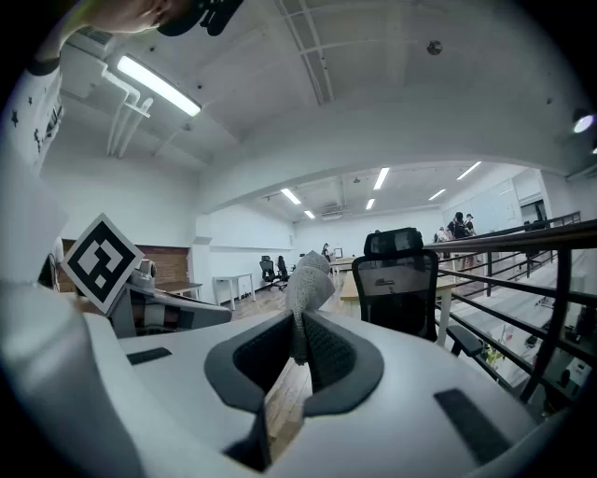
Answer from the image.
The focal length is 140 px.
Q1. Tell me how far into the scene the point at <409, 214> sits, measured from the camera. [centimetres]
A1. 489.5 cm.

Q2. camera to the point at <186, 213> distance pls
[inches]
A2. 89.5 in.

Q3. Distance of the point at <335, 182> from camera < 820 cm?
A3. Yes.

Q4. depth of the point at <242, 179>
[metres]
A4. 2.123 m.

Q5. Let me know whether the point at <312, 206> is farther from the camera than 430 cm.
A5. Yes.

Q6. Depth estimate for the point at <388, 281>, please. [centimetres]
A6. 72.8 cm.

